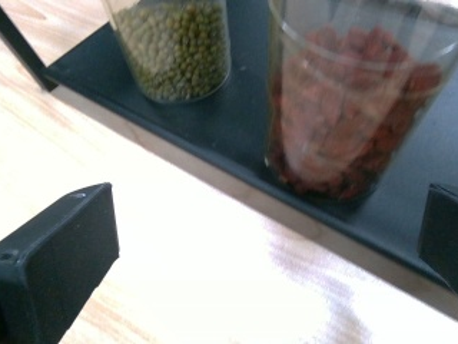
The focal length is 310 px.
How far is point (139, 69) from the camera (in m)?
0.18
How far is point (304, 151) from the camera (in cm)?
13.0
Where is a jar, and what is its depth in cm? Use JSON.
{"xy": [171, 32], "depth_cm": 15.5}
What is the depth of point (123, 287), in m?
0.15
